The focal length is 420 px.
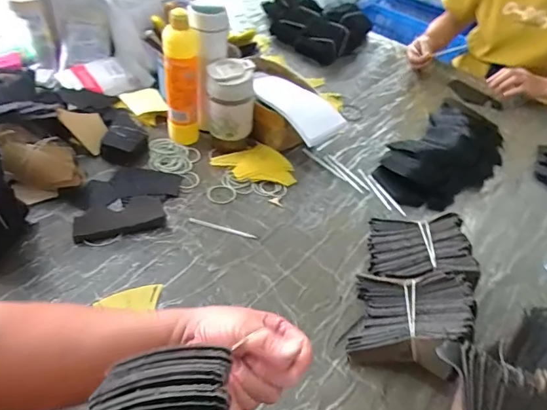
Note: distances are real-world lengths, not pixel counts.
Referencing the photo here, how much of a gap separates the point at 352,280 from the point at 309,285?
0.065 meters

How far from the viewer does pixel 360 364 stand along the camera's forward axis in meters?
0.524

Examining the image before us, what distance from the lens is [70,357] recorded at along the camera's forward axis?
1.162 ft

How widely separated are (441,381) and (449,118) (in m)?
0.559

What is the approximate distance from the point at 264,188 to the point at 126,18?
42.0 cm

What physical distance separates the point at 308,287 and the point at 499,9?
0.919m

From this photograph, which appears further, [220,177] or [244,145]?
[244,145]

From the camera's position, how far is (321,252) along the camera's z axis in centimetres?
65.5

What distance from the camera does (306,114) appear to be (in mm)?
739

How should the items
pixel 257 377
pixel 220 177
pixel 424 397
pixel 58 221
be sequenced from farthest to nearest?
1. pixel 220 177
2. pixel 58 221
3. pixel 424 397
4. pixel 257 377

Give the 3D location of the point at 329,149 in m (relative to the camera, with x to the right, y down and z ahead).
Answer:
(0.114, -0.114, 0.853)

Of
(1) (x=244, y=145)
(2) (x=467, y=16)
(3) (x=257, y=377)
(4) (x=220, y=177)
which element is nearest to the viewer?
(3) (x=257, y=377)

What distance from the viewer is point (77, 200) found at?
66.4 centimetres

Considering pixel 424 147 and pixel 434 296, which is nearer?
pixel 434 296

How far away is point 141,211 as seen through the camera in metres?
0.649

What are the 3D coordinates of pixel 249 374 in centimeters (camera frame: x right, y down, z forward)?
(-2.0, 13.9, 34.3)

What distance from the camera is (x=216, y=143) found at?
2.647 feet

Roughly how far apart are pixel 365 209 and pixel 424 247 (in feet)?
0.475

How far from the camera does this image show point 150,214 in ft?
2.118

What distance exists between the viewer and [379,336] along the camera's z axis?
0.514m

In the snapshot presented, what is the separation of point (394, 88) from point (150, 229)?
0.700m

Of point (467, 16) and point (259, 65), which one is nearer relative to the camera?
point (259, 65)

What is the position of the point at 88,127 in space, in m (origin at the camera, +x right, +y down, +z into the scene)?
(-0.320, -0.135, 0.742)
